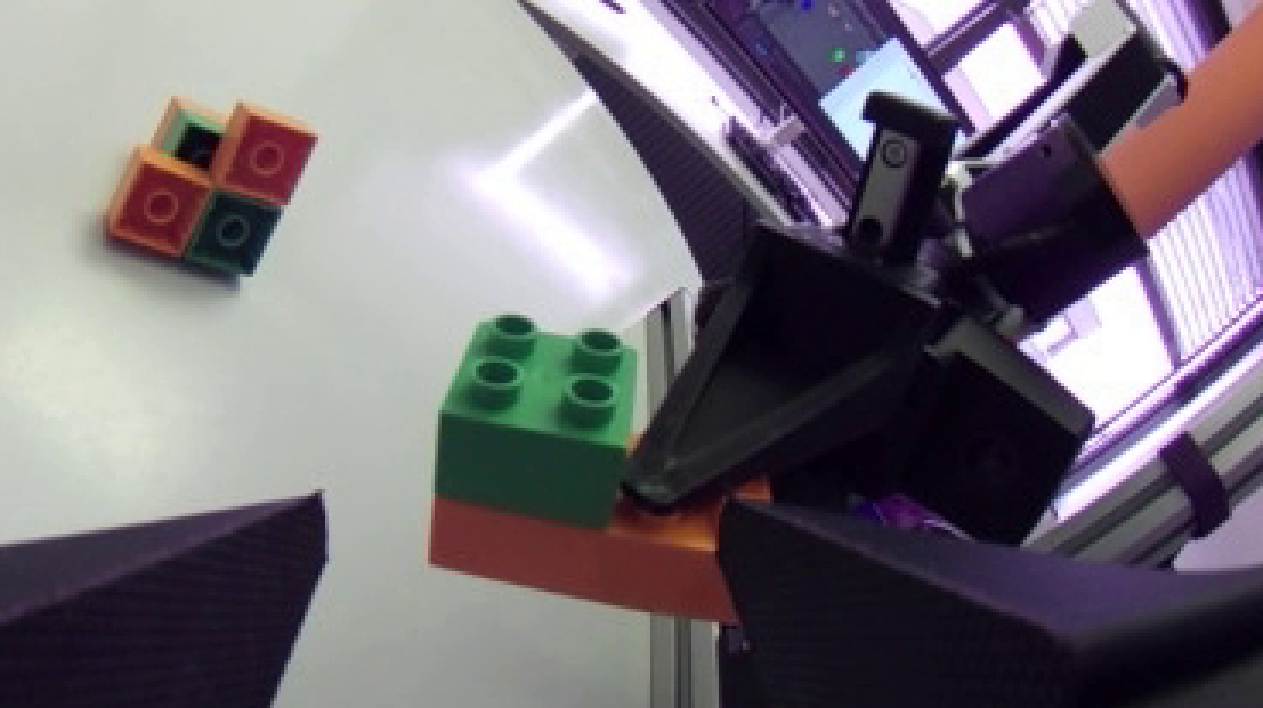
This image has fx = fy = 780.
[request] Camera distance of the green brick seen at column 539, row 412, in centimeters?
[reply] 12.7 cm.
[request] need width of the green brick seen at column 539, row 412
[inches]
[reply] 1.2 in.
